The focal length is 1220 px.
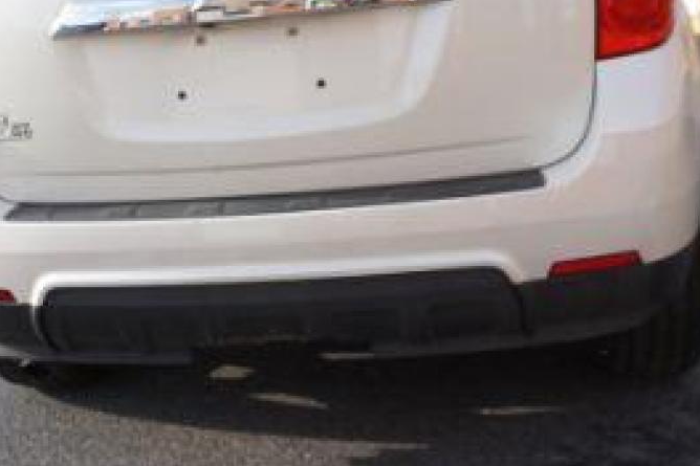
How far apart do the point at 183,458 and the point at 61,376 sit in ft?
1.77

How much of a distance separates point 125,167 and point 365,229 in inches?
22.1

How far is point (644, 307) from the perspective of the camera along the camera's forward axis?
2732 mm

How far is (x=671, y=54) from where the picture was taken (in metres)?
2.71

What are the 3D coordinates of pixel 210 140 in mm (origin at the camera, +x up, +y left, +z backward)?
(201, 305, -2644)

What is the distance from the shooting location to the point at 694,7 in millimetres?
11287

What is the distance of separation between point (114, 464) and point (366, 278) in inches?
39.6

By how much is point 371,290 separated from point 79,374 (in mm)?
1334

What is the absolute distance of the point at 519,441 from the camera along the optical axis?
3.20 metres

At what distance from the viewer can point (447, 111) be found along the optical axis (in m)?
2.59

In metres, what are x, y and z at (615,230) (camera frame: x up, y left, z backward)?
(0.01, -0.54, -2.61)

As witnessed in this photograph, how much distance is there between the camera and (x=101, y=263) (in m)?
2.64

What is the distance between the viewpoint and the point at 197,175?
8.73 feet

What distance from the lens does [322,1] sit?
2550 mm

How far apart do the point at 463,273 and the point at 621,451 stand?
32.4 inches

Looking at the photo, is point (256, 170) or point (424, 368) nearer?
point (256, 170)

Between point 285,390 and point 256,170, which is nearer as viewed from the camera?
point 256,170

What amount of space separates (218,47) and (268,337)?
2.08ft

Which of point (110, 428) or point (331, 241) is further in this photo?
point (110, 428)

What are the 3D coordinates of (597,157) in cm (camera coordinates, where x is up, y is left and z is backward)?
(16, -51, -259)

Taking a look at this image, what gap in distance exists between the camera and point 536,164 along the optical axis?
8.58 ft
